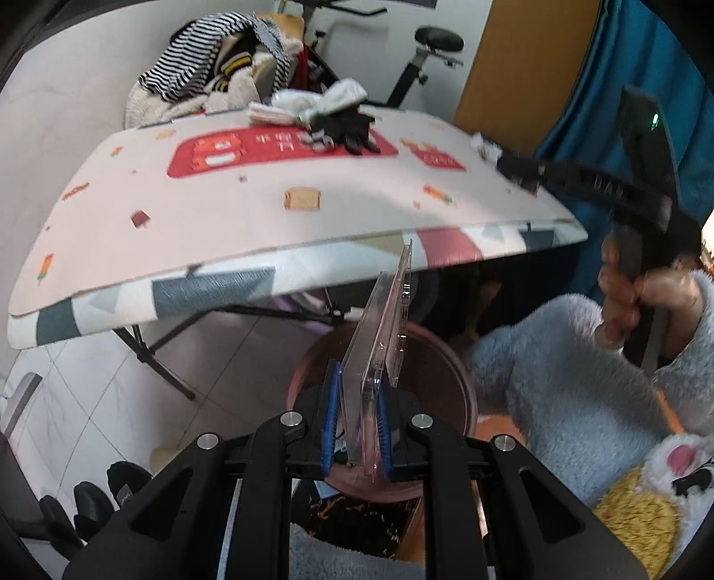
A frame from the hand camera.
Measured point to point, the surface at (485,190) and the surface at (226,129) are 19 inches apart.
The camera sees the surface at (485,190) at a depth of 16 inches.
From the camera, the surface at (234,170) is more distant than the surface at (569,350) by 3 inches.
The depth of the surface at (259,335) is 28 inches.
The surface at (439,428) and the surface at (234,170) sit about 15 inches from each other.
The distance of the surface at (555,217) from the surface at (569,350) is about 12 inches.
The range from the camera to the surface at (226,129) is 16 inches.
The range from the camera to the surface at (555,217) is 16 inches.
